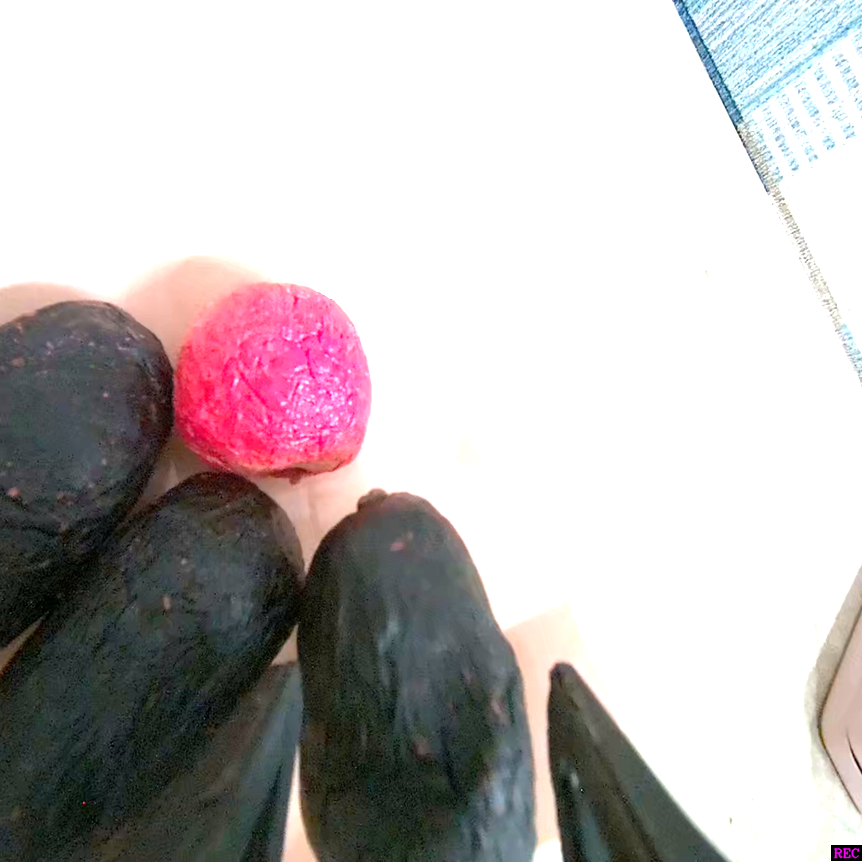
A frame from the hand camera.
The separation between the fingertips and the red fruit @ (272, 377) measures 74 mm.
